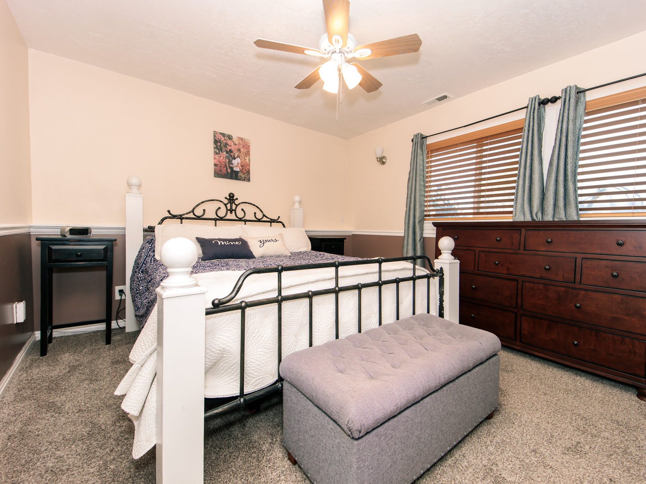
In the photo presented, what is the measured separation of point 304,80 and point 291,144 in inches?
72.4

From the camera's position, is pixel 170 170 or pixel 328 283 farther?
pixel 170 170

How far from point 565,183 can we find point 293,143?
3058mm

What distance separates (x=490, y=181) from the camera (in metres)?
2.81

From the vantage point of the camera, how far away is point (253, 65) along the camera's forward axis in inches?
101

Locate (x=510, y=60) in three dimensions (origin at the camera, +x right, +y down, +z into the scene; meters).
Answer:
(1.60, -1.54, 2.34)

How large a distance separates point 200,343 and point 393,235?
321 cm

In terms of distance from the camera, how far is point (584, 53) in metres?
2.16

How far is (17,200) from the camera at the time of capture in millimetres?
2178

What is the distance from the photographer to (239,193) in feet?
11.6

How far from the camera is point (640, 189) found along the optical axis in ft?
6.36

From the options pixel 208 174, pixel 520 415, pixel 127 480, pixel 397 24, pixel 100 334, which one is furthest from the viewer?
pixel 208 174

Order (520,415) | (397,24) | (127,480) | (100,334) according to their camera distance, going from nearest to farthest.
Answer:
(127,480) < (520,415) < (397,24) < (100,334)

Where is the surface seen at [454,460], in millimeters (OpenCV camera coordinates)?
(562, 927, 1182)

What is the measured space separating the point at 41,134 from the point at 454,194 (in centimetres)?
391

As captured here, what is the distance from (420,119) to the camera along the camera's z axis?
3439 mm

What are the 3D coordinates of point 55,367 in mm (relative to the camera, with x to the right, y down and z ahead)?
(-1796, 848, 2042)

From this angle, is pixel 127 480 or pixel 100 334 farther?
pixel 100 334

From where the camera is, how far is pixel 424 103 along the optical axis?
3166 millimetres

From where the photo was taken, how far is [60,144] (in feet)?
8.57

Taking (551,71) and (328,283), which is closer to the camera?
(328,283)

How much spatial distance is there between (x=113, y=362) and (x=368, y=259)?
1.94m

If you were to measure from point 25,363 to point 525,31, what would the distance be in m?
4.23
